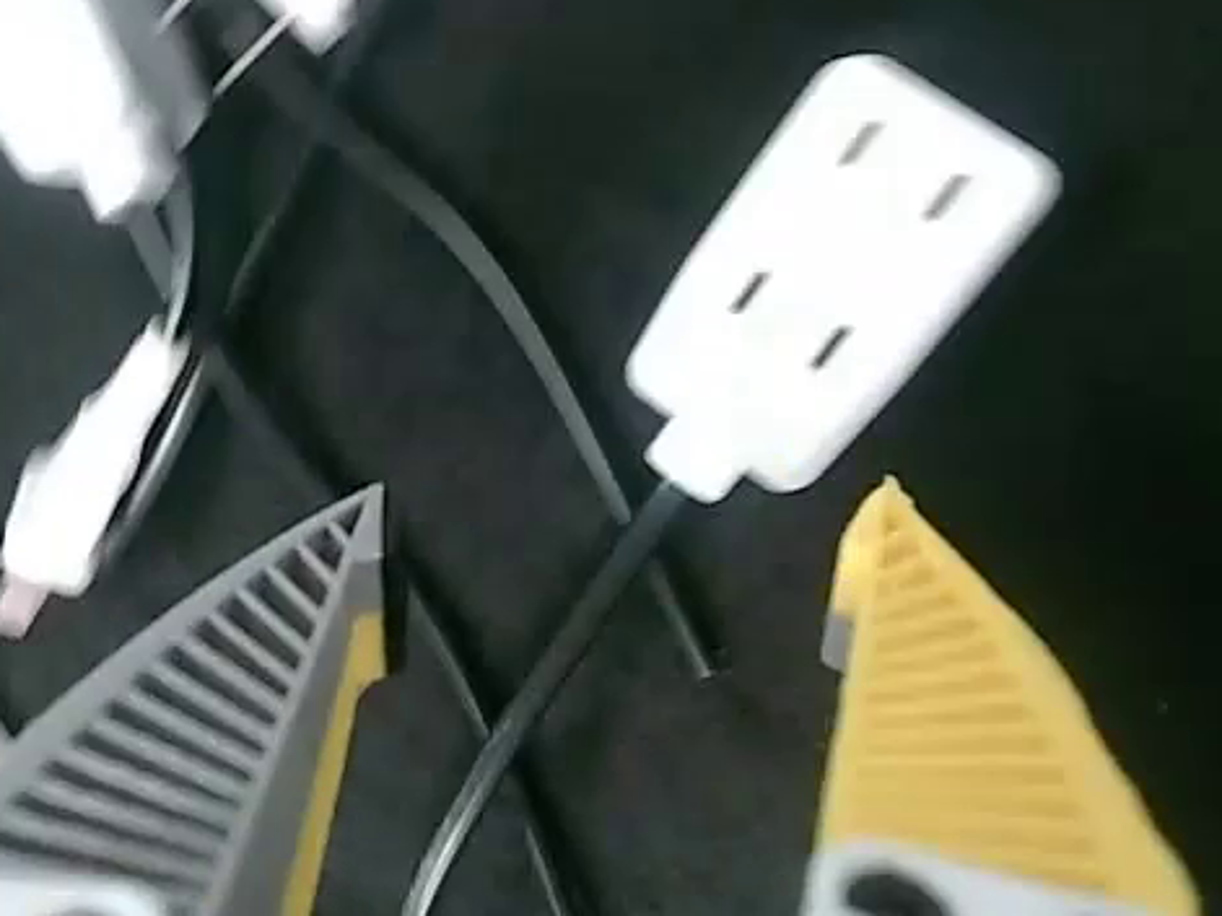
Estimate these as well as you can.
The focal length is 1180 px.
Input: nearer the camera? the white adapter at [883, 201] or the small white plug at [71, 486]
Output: the white adapter
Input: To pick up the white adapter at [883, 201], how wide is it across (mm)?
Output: 31 millimetres
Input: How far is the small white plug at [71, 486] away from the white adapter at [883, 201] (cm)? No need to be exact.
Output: 13 centimetres
